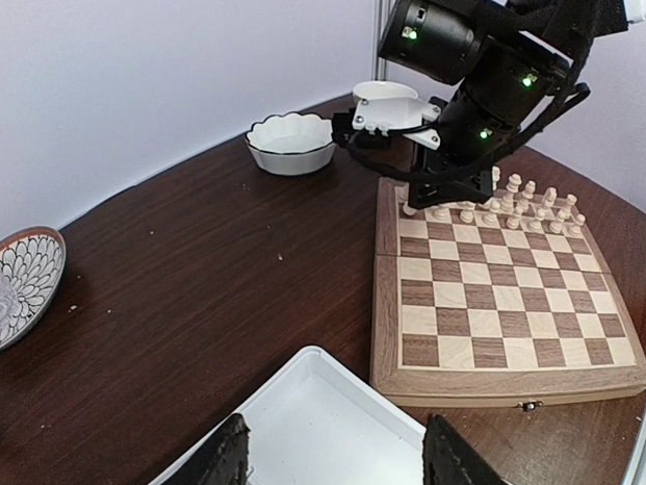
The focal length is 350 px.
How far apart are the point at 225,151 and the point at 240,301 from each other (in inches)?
12.28

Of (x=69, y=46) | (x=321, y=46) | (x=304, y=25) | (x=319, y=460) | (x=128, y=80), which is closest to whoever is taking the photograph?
(x=319, y=460)

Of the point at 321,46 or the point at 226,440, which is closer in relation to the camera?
the point at 226,440

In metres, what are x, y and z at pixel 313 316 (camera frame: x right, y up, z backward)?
(-0.009, -0.070, -0.323)

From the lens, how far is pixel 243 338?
30.6 cm

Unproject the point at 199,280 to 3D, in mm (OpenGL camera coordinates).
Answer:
(-132, -40, -356)

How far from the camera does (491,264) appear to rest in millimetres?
330

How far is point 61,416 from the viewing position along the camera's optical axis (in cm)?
23.6

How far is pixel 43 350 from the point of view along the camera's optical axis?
0.934 ft

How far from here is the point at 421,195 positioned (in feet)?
1.121

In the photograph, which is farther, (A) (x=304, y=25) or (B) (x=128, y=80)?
(A) (x=304, y=25)

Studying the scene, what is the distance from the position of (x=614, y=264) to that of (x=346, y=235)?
14.43 inches

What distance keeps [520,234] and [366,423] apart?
273mm

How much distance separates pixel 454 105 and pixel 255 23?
0.451 metres

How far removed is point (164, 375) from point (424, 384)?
22.3 cm

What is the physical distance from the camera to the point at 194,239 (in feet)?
1.318

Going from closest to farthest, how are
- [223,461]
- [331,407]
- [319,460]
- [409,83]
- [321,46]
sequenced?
[223,461], [319,460], [331,407], [321,46], [409,83]

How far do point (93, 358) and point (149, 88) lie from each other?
392 millimetres

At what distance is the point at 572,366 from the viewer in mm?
242

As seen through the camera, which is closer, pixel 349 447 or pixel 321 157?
pixel 349 447

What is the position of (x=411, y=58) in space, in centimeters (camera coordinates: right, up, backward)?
(5.7, 12.1, -20.3)

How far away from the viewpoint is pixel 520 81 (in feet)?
0.621

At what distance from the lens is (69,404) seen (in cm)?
24.6
